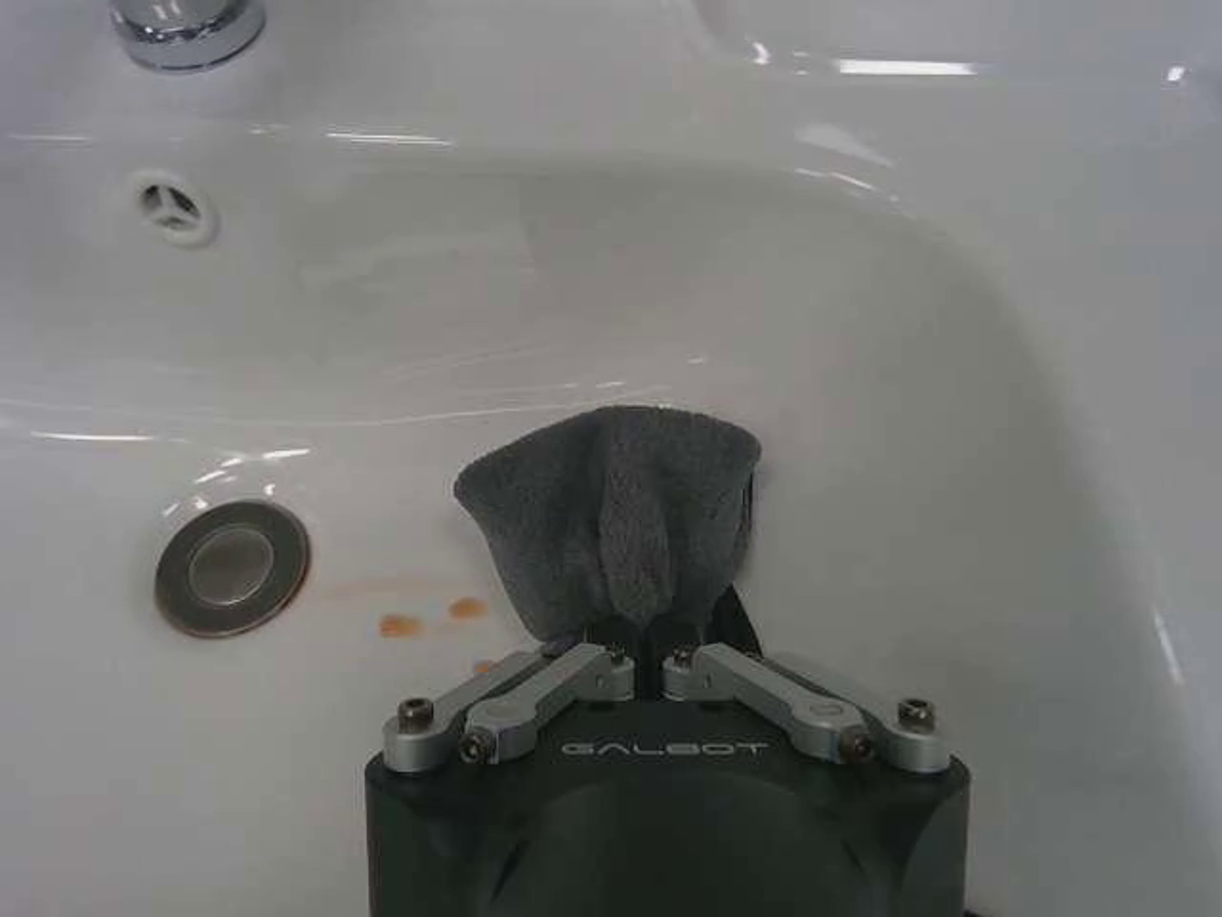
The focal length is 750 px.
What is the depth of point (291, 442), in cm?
31.1
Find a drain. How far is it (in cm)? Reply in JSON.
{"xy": [231, 568], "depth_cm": 29.6}
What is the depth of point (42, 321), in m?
0.283
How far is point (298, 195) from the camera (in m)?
0.254
